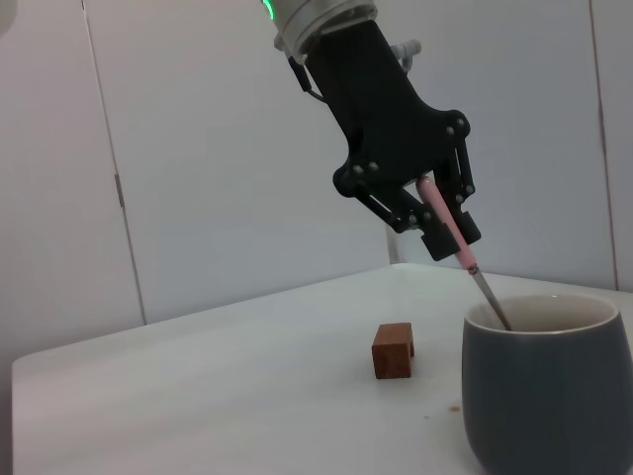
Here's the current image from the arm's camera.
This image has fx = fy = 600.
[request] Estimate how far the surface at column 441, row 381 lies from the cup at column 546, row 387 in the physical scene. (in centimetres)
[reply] 18.9
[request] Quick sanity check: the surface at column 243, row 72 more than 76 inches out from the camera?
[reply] no
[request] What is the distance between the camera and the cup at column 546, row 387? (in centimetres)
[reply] 29.3
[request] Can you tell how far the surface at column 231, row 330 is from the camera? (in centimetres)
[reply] 72.5
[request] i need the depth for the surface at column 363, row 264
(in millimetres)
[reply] 963
